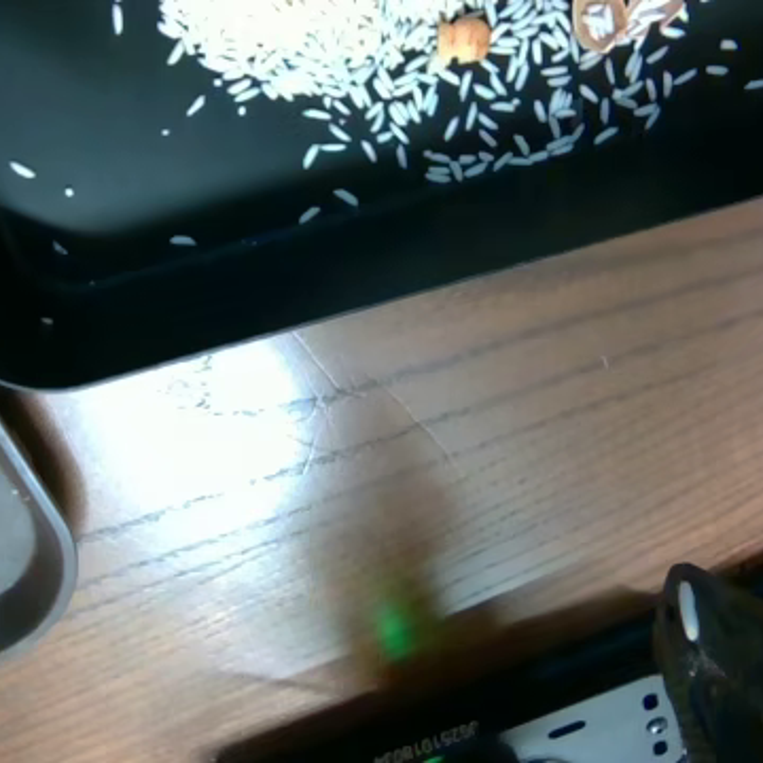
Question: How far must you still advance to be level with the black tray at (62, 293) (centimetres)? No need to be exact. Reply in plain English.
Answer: 11 centimetres along the approach axis.

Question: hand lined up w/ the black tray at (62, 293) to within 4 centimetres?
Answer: No.

